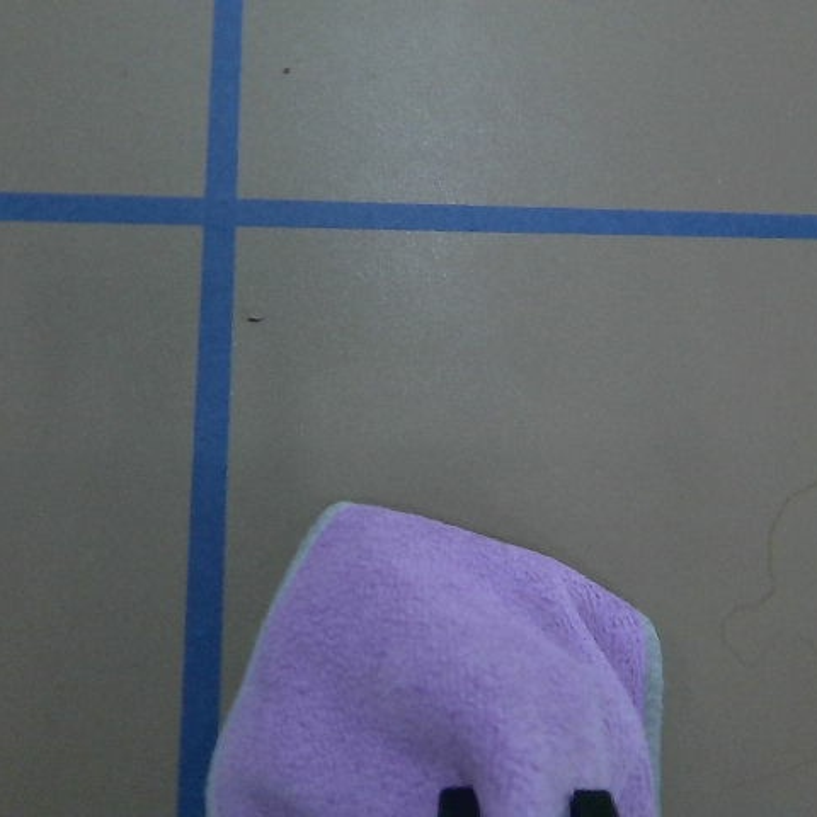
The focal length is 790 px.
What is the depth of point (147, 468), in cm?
23.2
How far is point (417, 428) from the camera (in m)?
0.248
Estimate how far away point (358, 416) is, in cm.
24.6
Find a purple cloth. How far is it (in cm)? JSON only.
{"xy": [431, 656], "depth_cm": 19.2}
